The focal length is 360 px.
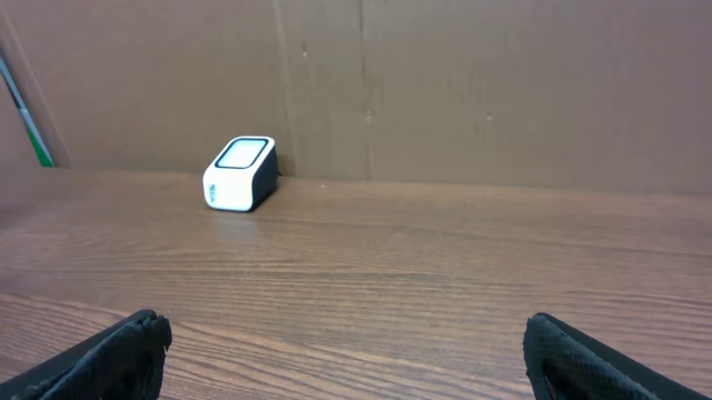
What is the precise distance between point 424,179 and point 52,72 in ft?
2.67

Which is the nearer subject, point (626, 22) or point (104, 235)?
point (626, 22)

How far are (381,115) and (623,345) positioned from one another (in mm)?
440

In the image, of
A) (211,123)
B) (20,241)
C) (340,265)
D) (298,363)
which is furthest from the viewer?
(211,123)

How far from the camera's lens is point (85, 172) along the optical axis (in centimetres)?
81.5

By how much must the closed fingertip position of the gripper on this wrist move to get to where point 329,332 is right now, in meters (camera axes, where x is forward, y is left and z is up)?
(0.240, 0.021, -0.090)

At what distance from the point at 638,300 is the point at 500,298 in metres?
0.13

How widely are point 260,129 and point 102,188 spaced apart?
34.4cm

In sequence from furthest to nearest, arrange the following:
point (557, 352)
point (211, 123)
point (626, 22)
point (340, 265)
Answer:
1. point (211, 123)
2. point (626, 22)
3. point (340, 265)
4. point (557, 352)

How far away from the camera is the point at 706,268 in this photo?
1.250 feet

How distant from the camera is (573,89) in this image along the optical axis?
1.677ft

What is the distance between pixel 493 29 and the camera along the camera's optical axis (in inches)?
19.92

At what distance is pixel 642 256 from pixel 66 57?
3.418 feet

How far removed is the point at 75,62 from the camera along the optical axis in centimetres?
73.7

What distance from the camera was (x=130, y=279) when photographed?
43.1cm

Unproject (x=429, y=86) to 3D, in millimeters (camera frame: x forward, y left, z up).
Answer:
(562, -120, 175)

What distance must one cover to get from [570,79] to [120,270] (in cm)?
65.5

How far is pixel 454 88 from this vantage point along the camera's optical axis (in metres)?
0.55

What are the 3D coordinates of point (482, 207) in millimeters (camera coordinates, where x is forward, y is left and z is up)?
(536, -193, -13)

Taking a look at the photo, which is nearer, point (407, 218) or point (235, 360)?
point (235, 360)

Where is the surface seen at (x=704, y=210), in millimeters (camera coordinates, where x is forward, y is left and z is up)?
(486, -478, -16)

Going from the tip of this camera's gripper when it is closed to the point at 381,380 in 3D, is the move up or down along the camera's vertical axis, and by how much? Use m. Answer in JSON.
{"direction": "down", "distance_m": 0.111}

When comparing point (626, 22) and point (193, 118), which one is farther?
point (193, 118)

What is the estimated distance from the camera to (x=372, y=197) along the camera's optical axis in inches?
23.21

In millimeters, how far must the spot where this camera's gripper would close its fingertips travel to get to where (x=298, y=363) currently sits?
242

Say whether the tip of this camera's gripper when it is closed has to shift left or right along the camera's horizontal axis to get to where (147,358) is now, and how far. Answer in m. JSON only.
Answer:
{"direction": "left", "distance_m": 0.047}

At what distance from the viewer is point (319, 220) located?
0.53 meters
